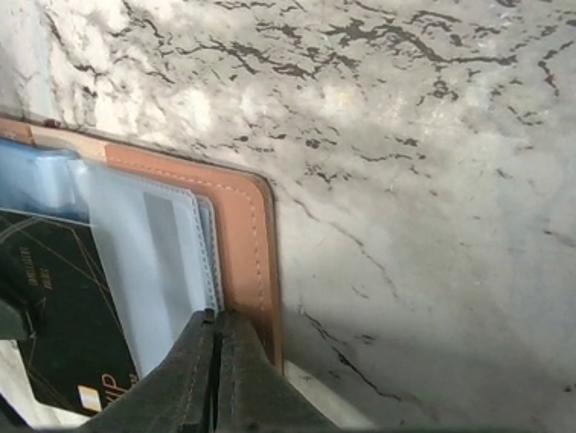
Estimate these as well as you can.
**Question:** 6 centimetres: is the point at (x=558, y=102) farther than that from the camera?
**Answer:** yes

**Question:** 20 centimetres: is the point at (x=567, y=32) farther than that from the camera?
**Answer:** no

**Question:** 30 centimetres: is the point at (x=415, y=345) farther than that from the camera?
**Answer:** no

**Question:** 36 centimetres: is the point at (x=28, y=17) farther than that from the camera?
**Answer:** no

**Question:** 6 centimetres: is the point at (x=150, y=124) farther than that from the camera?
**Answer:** yes

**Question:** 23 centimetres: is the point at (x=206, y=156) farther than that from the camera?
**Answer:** no

